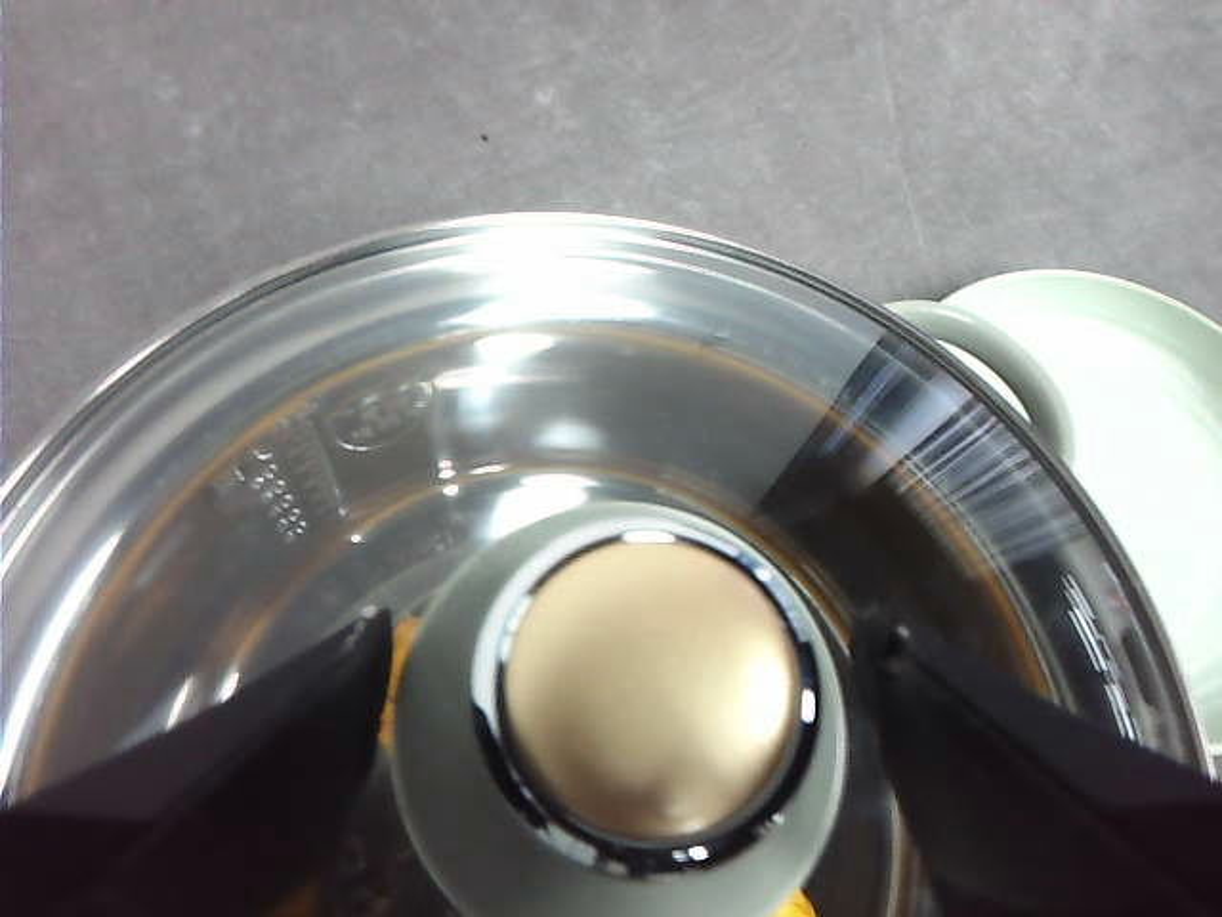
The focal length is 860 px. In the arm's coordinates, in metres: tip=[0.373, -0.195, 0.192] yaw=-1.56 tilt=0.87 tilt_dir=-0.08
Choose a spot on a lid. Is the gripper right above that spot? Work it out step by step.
Lid: at (417, 396)
Going straight down, the gripper lands at: (625, 635)
Offset right in the image ≈ -0.045 m
Offset up in the image ≈ 0.076 m
Image right, in the arm's axes = (cos(yaw), sin(yaw)) = (cos(-1.56), sin(-1.56)) = (0.011, -1.000)
Image up, in the arm's axes = (-sin(yaw), cos(yaw)) = (1.000, 0.011)
Move = offset right * image right + offset up * image up = -0.045 * (0.011, -1.000) + 0.076 * (1.000, 0.011) = (0.076, 0.046) m
New position = tip + move = (0.373, -0.195) + (0.076, 0.046) = (0.449, -0.149) m
Distance to move = sqrt(0.076^2 + 0.046^2) = 0.089 m
Lined up (within 0.02 m)? 0.089 >= 0.02, so no
